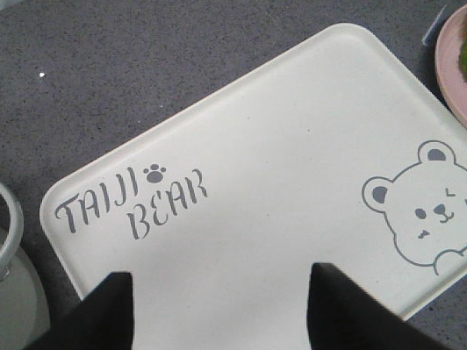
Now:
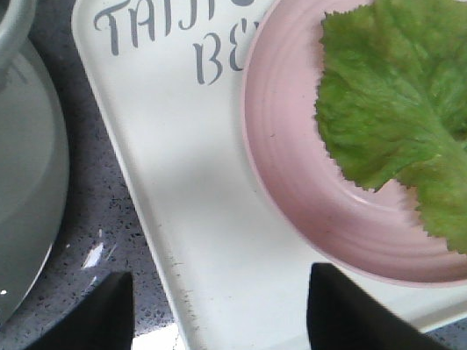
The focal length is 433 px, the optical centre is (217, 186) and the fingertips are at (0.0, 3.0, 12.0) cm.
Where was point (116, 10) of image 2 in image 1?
[69, 203]
